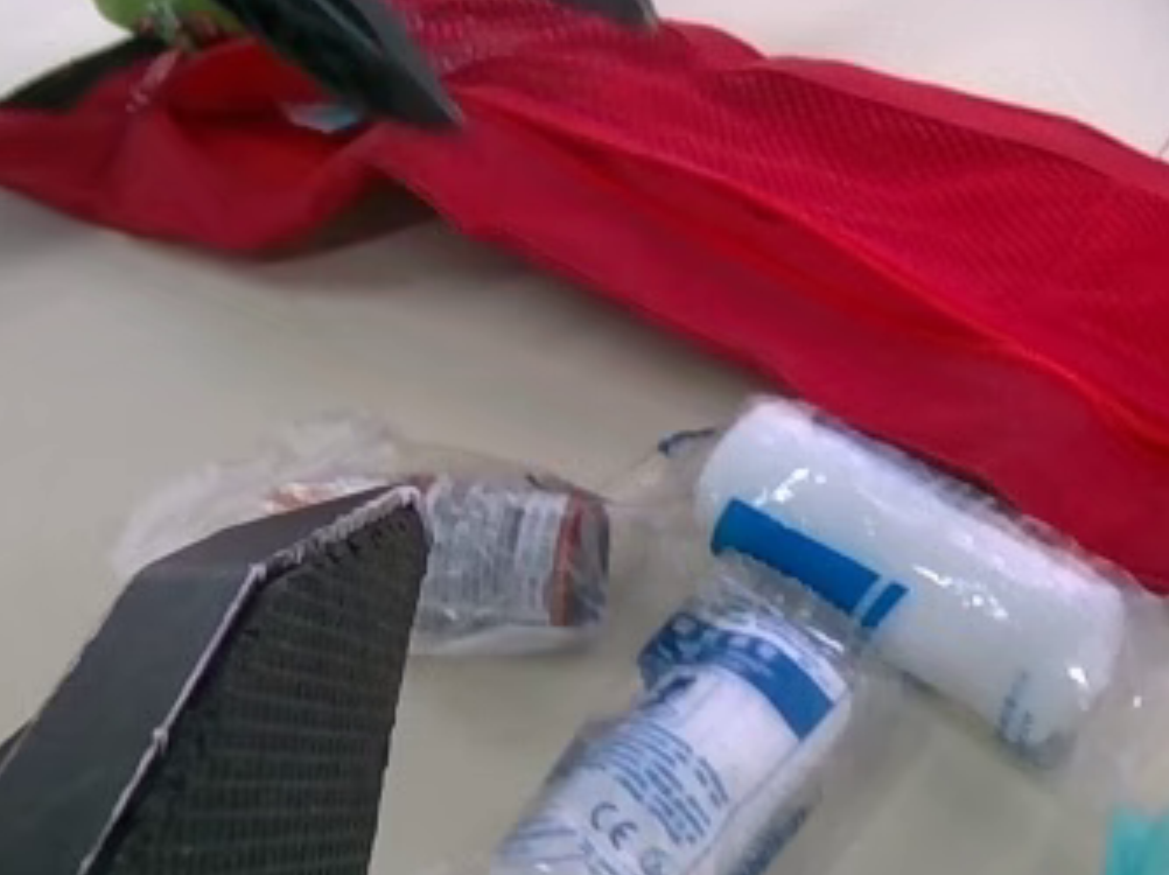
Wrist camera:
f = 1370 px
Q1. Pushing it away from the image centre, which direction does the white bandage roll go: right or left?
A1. Right

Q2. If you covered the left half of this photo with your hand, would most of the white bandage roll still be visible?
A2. Yes

